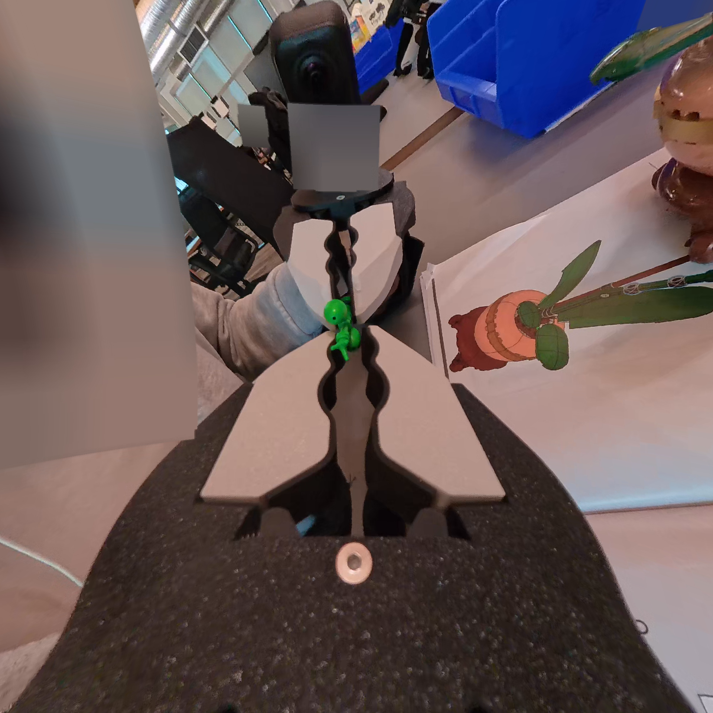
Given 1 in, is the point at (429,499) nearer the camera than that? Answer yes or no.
No.

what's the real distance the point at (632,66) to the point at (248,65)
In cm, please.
It comes to 665.1 cm.

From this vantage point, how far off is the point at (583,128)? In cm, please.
Roughly 24.7 cm from the viewpoint.

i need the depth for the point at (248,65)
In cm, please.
Maybe 470.1 cm.

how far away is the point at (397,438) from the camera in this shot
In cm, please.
It's 7.6 cm away.

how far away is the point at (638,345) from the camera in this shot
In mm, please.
It's about 135 mm away.

